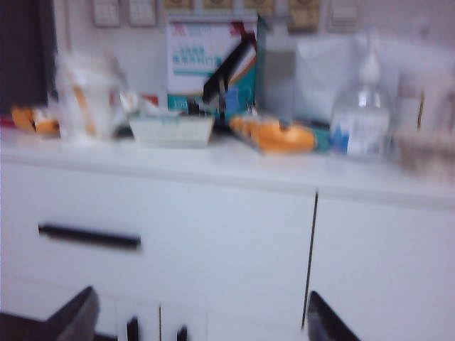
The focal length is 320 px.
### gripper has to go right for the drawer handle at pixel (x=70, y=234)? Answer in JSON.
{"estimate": false}

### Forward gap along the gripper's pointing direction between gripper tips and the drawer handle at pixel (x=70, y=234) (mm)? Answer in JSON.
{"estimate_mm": 270}

